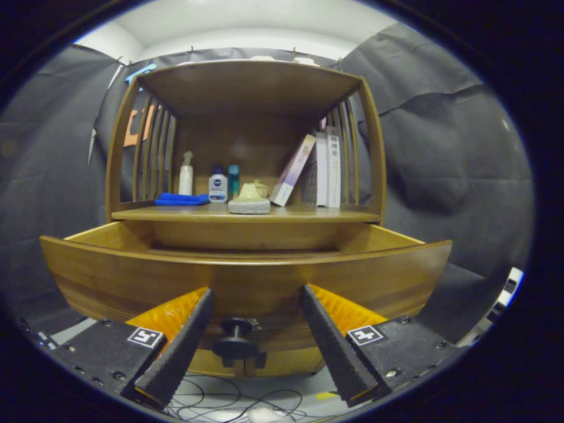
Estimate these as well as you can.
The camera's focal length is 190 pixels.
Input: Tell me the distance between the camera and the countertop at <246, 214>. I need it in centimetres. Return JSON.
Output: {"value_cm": 30.3}
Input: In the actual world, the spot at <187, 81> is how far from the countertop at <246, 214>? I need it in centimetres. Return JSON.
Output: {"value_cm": 41.3}
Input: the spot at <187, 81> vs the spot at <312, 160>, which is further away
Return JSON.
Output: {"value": "spot at <312, 160>"}
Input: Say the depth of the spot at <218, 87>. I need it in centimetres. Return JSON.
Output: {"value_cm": 37.2}
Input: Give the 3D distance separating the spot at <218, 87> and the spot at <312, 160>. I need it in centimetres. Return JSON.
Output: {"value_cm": 36.0}
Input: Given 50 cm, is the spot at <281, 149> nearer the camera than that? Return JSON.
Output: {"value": false}
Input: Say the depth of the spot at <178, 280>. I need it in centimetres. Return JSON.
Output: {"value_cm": 12.7}
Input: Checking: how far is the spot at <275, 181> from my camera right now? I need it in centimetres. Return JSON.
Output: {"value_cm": 64.5}
